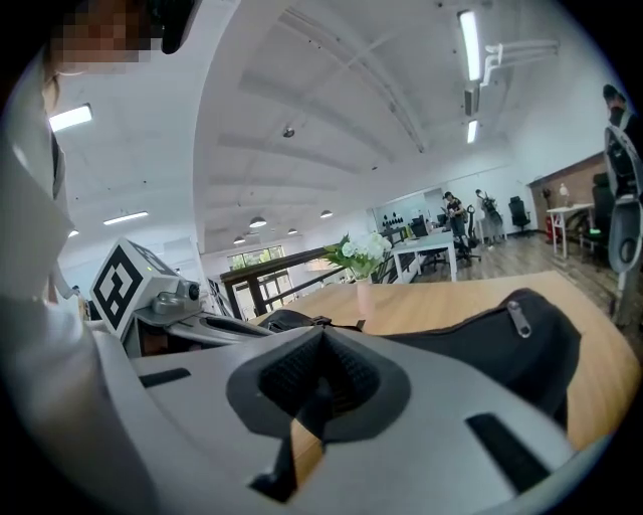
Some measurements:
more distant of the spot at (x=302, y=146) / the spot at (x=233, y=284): the spot at (x=302, y=146)
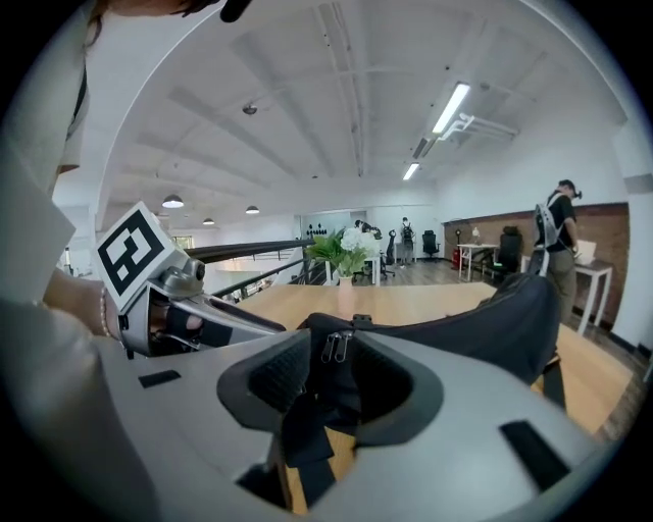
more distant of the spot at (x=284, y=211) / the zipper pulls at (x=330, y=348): the spot at (x=284, y=211)
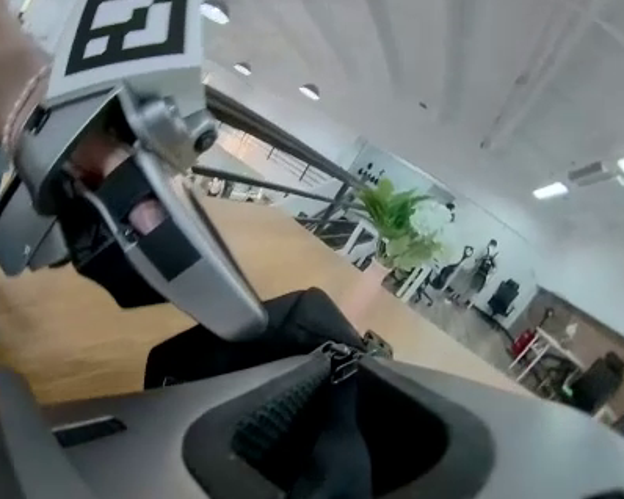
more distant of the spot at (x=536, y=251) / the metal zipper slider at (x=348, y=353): the spot at (x=536, y=251)
